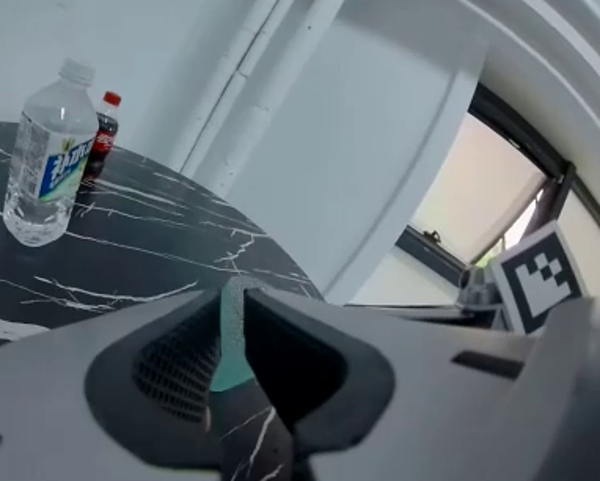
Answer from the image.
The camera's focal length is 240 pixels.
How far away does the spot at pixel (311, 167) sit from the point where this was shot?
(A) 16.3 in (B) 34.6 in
B
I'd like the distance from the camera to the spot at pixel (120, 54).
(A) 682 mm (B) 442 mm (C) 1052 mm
B
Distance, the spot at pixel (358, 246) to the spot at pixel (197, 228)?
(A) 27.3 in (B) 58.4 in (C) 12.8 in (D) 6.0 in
A
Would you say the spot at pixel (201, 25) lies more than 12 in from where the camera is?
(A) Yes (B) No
A
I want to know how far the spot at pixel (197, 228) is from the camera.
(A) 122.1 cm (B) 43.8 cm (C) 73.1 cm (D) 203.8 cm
B
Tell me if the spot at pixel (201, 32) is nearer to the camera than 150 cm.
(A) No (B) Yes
B
